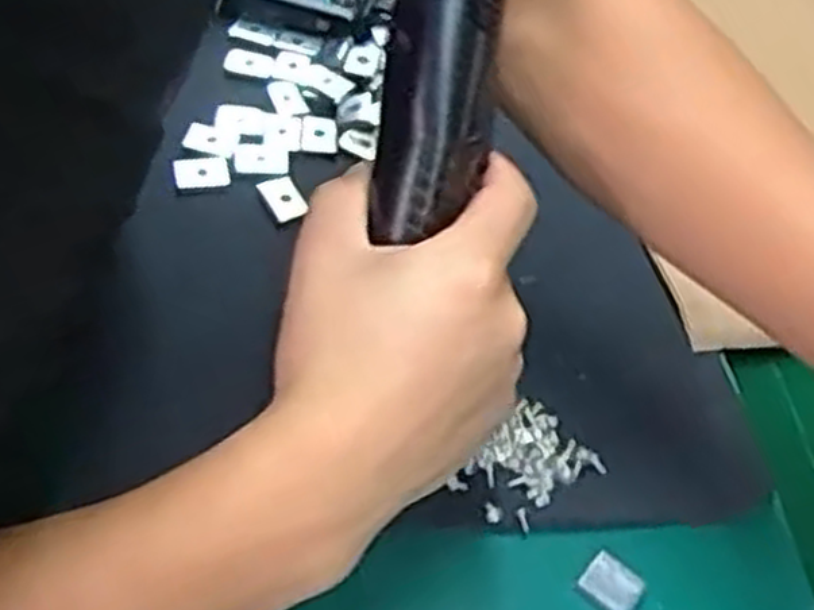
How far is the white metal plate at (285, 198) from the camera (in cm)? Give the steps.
Edge pixels: (270, 179), (296, 221)
True span ≈ 2.6 cm
Apparent span = √((296 − 270)² + (221 − 179)²) = 49 px
Focal length ≈ 1040 px
Depth = focal length × true span / apparent span = 1040 × 2.6 / 49 = 55.2 cm
